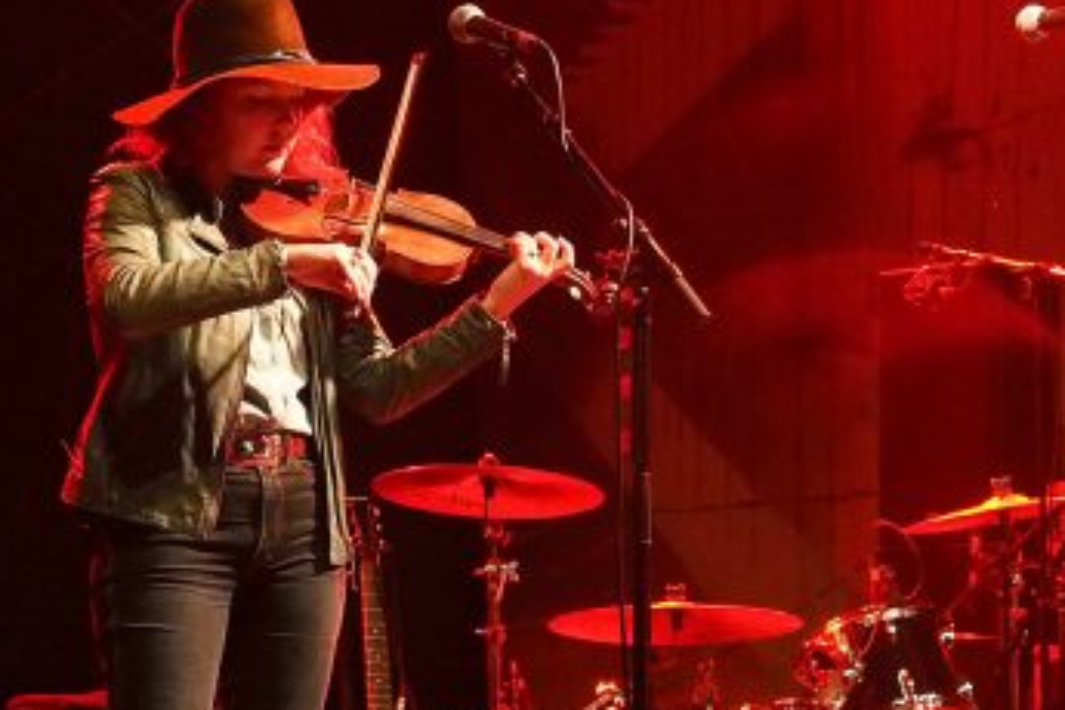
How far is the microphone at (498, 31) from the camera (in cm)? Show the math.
Edge pixels: (456, 6), (542, 48)
Physical span across the line of sight ~ 13.9 cm
Span in pixels = sqrt((542 - 456)**2 + (48 - 6)**2) = 96 px
Focal length ~ 2820 px
Distance = focal length * physical span / span in pixels = 2820 * 13.9 / 96 = 408.3 cm
